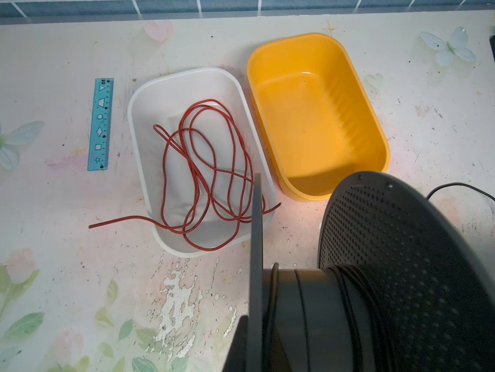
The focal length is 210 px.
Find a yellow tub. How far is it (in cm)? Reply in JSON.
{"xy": [324, 138], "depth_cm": 36.6}
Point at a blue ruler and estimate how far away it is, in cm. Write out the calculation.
Pixel: (104, 84)
Endpoints: (97, 170), (104, 78)
Size in the image = √((104 - 97)² + (170 - 78)²) = 92 px
Physical size ≈ 16.0 cm
Depth = focal length · physical size / size in the image = 210 · 16.0 / 92 = 36.5 cm
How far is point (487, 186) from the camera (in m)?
0.368
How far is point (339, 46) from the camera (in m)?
0.328
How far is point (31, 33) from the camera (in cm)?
38.4
